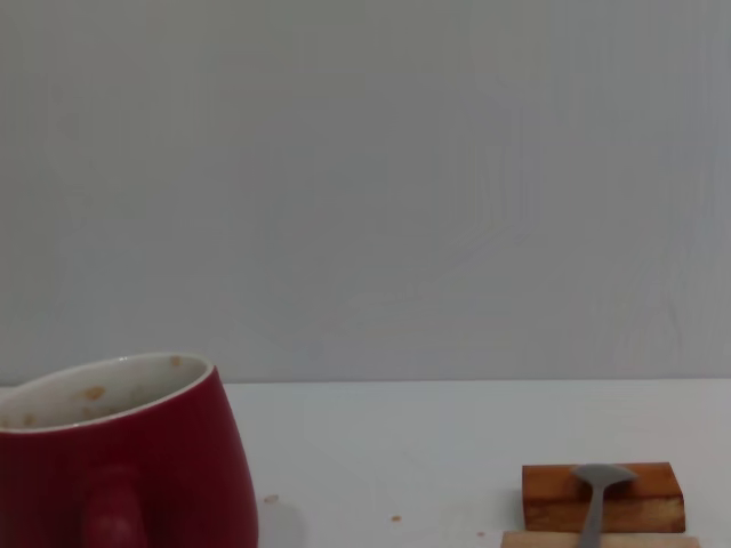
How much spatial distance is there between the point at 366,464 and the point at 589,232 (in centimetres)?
18.7

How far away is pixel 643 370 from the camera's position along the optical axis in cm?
42.3

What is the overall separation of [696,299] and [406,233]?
17.5 centimetres

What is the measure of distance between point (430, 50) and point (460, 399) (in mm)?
212

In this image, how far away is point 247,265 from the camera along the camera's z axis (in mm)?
489

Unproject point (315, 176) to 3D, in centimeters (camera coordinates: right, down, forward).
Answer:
(-3.7, -6.5, 45.1)

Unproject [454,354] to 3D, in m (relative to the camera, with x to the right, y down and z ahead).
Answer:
(0.054, 0.052, 0.458)

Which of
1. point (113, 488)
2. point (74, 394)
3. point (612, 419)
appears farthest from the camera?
point (612, 419)

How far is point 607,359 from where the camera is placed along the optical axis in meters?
0.428

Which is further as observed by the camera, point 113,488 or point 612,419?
point 612,419

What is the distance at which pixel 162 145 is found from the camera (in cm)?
47.9

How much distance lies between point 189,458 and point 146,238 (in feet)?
1.012

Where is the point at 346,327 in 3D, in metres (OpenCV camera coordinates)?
(-0.018, 0.036, 0.478)

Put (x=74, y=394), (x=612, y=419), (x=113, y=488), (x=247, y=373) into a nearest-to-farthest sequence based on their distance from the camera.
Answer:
(x=113, y=488) → (x=74, y=394) → (x=612, y=419) → (x=247, y=373)

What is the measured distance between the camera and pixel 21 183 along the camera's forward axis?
528 millimetres

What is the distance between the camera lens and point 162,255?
0.509 metres

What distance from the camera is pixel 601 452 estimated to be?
342mm

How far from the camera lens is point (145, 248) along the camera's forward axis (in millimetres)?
511

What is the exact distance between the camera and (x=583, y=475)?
28.7 cm

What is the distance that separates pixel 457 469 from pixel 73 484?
0.187m

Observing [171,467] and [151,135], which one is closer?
[171,467]

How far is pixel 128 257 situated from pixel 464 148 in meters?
0.266
